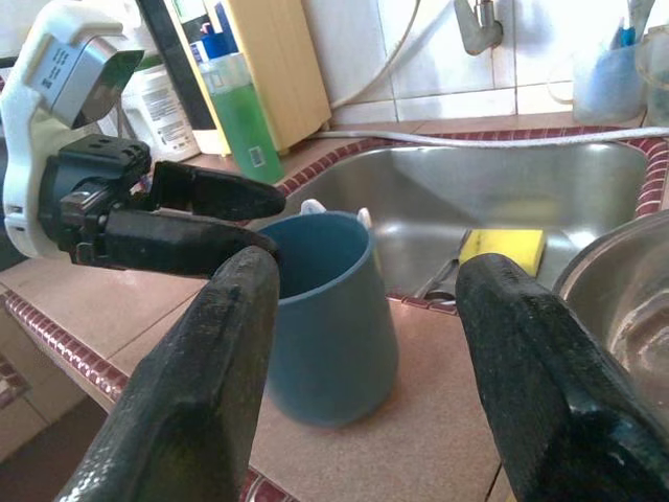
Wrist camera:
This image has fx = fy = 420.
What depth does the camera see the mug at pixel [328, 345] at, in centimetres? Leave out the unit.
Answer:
18.3
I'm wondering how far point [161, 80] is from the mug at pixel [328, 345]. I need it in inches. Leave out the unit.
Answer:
29.8
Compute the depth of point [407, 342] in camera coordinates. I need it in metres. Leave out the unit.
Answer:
0.260
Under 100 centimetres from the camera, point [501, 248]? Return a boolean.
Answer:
true
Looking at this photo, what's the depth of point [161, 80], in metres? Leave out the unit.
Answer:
0.771
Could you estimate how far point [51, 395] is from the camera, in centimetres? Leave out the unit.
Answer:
54.3
